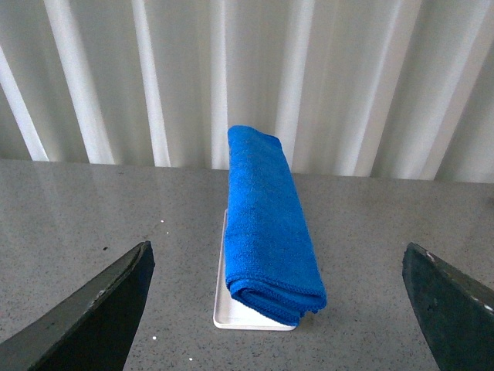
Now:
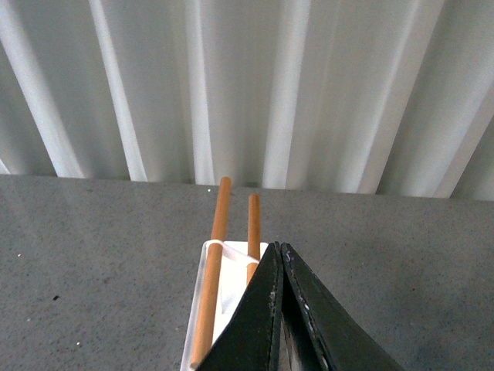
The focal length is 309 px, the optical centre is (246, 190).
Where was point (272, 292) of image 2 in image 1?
on the gripper
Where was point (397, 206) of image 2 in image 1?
[389, 186]
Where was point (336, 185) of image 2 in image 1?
[335, 168]
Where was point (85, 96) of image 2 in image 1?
[120, 91]
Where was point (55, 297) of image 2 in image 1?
[105, 248]
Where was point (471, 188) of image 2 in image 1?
[452, 171]
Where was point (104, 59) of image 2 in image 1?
[141, 57]
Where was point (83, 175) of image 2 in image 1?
[114, 162]
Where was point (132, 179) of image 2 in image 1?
[156, 165]
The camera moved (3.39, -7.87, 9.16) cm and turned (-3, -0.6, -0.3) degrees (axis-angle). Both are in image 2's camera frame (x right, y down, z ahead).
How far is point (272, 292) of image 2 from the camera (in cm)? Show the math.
Match in image 1: it moves with the camera, so can't triangulate
Estimated depth ≈ 7.4 cm
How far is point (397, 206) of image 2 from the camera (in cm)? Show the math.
Match in image 1: (389, 186)
Lens distortion: small
With the camera's turn undone = (389, 186) rotated by (3, 0.6, 0.3) degrees = (393, 170)
Parallax in y = 170 − 206 = -36 px
Pixels from centre = 170 − 190 = -20 px
Depth = (focal length × move down − pixels from centre × move ahead) ÷ parallax = (309 × (-7.87) − (-20) × 9.16) ÷ (-36) = (-2431.83 − (-183.2)) ÷ (-36) = -2248.63 ÷ (-36) = 62.5 cm
